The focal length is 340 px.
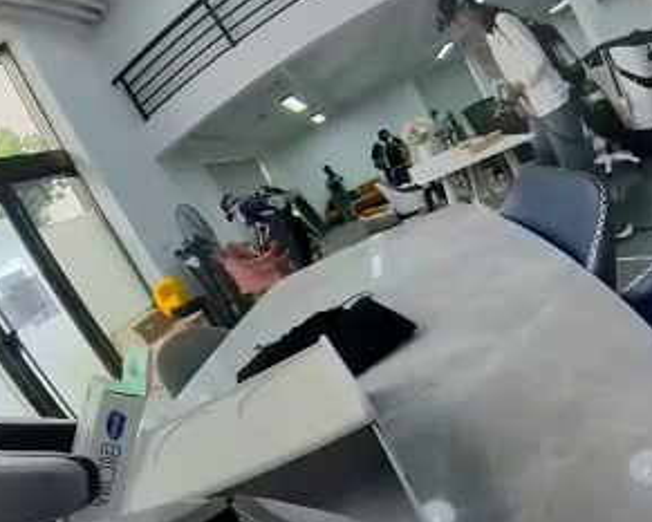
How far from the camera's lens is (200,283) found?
3316 mm

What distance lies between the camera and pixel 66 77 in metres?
3.084

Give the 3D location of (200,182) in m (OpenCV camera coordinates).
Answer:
(-1.705, -1.154, 4.592)

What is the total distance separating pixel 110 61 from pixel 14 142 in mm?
1924

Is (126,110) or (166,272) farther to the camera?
(126,110)

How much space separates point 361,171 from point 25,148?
15.545ft

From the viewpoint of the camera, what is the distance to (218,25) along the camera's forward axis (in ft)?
11.475

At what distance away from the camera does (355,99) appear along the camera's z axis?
5425mm

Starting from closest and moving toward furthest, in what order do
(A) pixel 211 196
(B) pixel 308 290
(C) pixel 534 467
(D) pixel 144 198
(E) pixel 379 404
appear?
1. (C) pixel 534 467
2. (E) pixel 379 404
3. (B) pixel 308 290
4. (D) pixel 144 198
5. (A) pixel 211 196

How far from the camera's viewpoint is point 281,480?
8.35 inches

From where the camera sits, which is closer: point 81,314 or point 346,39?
point 81,314

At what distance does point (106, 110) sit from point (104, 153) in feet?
2.324

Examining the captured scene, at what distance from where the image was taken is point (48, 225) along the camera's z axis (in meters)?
2.581

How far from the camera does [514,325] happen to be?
360mm

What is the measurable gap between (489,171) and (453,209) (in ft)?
5.560

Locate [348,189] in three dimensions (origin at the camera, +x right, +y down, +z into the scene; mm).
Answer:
(382, -1188, 5841)

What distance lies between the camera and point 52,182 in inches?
110.58

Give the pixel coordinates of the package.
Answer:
(106,437)
